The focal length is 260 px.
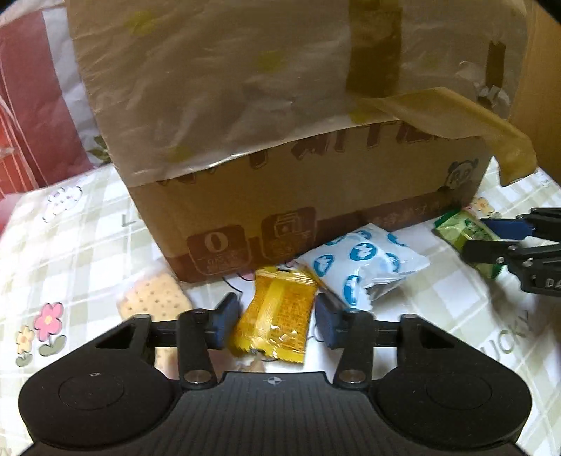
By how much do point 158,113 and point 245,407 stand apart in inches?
3.93

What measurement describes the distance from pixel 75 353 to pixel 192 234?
0.091 metres

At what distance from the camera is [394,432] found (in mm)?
39

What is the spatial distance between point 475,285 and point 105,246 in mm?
327

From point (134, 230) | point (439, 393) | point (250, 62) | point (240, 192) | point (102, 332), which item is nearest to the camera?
point (439, 393)

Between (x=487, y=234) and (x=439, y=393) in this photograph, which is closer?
(x=439, y=393)

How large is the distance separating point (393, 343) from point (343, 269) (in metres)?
0.053

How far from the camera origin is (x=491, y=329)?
0.453 feet

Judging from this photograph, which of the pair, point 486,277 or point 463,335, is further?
point 486,277

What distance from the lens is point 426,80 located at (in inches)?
3.99

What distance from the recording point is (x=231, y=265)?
17.0 cm

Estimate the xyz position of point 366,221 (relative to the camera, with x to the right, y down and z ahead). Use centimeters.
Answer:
(6.5, -1.1, 17.9)

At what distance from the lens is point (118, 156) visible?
9.4cm

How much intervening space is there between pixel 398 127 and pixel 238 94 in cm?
8.8

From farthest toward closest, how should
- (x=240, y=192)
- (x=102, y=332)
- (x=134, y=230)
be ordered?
(x=134, y=230) > (x=102, y=332) > (x=240, y=192)

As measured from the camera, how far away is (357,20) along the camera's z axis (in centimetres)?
7.4

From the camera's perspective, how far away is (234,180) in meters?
0.121

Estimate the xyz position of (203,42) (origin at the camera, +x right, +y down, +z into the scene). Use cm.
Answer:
(-2.5, -6.7, 7.0)

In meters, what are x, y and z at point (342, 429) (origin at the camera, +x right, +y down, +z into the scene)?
(0.014, 0.040, 0.042)

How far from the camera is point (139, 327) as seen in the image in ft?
0.272

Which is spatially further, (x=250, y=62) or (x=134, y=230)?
(x=134, y=230)

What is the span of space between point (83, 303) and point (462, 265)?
0.317m

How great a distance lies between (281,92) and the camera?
0.093 metres
